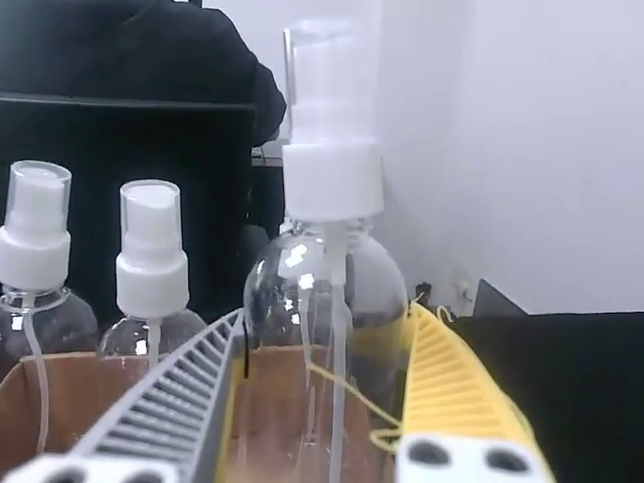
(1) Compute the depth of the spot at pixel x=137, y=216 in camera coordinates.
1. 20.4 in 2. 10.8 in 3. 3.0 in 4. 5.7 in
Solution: 4.
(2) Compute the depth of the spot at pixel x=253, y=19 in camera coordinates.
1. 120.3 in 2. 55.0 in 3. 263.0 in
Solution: 2.
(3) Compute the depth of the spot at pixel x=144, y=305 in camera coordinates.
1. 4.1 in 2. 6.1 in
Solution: 2.
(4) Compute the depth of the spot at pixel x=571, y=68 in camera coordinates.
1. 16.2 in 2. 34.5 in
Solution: 2.
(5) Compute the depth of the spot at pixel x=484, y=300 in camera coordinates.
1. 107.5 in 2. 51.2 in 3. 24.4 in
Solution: 2.
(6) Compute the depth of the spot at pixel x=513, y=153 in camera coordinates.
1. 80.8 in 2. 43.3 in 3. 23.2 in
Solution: 2.
